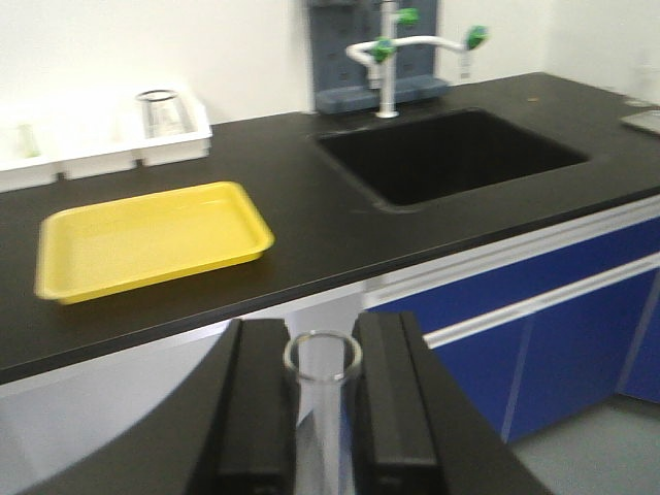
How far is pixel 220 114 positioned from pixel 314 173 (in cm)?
42.3

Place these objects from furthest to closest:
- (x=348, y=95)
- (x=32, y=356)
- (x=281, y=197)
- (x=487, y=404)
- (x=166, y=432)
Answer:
(x=348, y=95) → (x=487, y=404) → (x=281, y=197) → (x=32, y=356) → (x=166, y=432)

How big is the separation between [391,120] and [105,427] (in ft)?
3.26

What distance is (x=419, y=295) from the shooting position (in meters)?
0.89

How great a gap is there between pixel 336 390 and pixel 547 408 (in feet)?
4.54

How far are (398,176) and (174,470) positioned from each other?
136.1 centimetres

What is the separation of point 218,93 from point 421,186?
0.61 meters

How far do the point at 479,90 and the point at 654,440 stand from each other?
3.575 feet

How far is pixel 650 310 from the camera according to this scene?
124.3 cm

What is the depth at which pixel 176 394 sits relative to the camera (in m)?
0.09

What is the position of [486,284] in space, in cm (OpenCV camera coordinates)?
(31.1, 10.6, 94.7)

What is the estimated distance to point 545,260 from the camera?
988mm

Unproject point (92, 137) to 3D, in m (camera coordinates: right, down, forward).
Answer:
(-0.549, -0.218, 1.234)

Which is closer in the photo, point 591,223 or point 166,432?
point 166,432

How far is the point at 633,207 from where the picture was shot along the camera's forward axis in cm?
101.3

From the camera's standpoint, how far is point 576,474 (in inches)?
51.81

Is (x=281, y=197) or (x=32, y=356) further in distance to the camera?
(x=281, y=197)

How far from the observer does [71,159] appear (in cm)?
103.0

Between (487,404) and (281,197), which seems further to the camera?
(487,404)

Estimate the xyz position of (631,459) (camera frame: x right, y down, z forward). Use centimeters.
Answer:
(81.8, 60.8, 133.6)

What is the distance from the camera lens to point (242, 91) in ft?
4.42

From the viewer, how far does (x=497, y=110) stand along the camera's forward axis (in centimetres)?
137.8

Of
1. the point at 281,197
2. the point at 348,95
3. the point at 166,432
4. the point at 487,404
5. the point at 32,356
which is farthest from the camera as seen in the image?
the point at 348,95
